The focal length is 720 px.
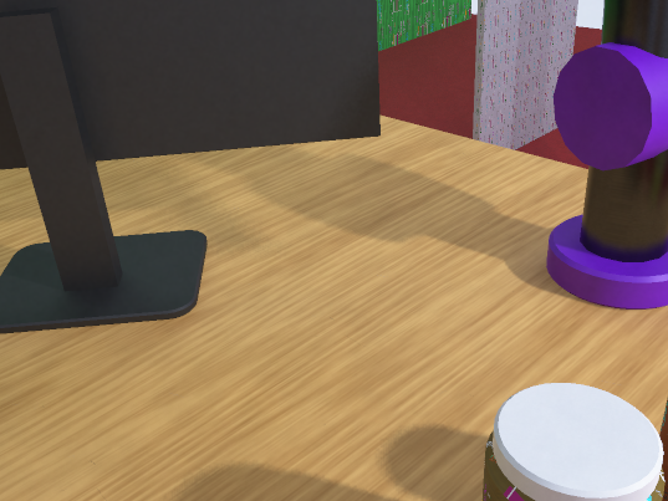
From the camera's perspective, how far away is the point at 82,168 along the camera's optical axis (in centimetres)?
65.7

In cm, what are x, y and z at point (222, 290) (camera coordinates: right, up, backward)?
(-11.4, -4.0, -72.3)

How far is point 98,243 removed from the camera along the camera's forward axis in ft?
2.284

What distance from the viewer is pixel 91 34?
62.5 cm

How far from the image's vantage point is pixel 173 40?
0.633m

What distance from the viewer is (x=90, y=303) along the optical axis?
69.6 cm

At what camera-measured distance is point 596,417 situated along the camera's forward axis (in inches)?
13.86

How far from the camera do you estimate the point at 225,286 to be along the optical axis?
2.391ft

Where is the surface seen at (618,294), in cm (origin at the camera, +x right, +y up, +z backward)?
(25.1, -3.9, -64.5)

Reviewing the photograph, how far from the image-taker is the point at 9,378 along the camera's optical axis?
0.617 meters

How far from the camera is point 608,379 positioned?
0.573 metres
